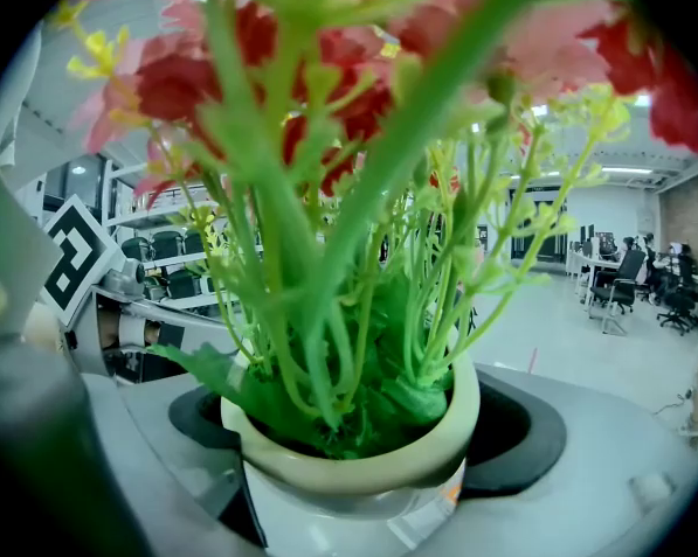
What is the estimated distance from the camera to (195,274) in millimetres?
1322

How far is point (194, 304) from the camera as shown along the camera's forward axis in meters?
1.301

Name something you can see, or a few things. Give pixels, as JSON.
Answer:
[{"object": "flower pot", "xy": [331, 473]}]

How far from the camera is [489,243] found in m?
3.220

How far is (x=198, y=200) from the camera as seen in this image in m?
1.175
